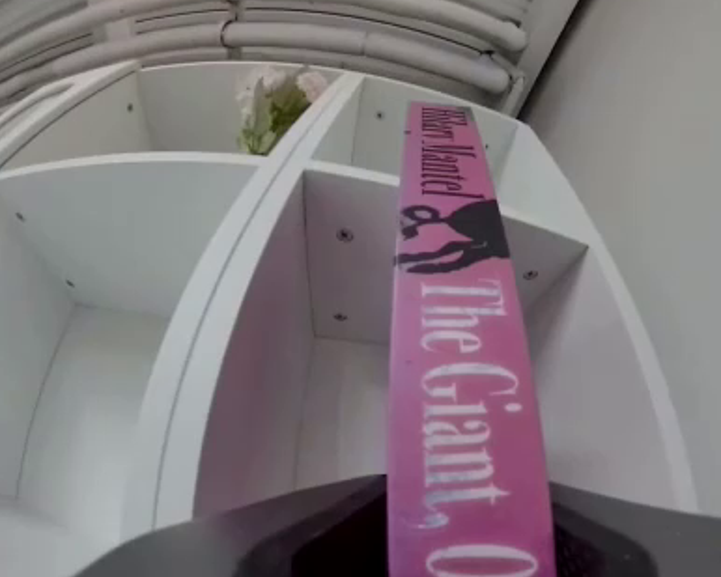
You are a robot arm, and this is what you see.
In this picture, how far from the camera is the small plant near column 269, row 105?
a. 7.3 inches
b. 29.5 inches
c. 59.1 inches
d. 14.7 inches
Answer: d
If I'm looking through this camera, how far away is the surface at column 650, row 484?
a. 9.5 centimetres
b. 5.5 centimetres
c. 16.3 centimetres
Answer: a
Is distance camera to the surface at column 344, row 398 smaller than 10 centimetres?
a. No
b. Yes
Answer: a
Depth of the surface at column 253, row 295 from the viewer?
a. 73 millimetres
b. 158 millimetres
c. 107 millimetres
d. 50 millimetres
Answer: b
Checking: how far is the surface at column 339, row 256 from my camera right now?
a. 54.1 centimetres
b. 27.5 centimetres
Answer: b
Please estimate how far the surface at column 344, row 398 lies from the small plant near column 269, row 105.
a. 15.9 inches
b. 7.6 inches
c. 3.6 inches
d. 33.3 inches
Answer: a
